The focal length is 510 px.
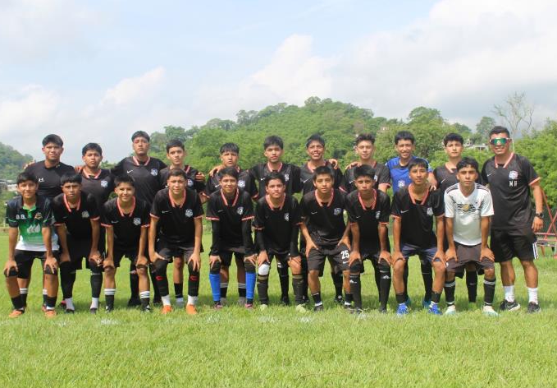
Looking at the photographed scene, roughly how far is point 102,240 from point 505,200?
554 cm

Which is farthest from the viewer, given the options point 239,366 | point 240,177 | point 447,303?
point 240,177

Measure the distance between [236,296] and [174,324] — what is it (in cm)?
295

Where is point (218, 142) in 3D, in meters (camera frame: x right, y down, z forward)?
(-8.35, -7.14, 71.20)

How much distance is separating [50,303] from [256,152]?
191ft

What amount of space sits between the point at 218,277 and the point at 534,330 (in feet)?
13.1

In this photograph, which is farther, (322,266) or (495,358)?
(322,266)

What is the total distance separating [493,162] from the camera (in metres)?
7.05

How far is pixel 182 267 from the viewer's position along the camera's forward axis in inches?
286

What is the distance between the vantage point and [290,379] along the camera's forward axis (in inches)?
144

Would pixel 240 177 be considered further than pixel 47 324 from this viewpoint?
Yes

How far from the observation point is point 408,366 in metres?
3.93

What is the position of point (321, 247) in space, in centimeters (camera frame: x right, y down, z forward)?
(60, 74, 705)

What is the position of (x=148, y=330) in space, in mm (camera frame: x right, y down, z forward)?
(-1303, 1365, 5117)

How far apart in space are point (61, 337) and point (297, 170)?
13.7ft

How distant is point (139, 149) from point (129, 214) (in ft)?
3.80

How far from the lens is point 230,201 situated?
7207mm

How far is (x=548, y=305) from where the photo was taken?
7068 millimetres

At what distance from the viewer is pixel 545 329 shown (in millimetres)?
5140

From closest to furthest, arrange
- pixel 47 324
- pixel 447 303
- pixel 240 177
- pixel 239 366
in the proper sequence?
1. pixel 239 366
2. pixel 47 324
3. pixel 447 303
4. pixel 240 177

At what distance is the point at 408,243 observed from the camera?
270 inches

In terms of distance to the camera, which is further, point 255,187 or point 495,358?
point 255,187

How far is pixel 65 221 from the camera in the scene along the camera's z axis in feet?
22.9
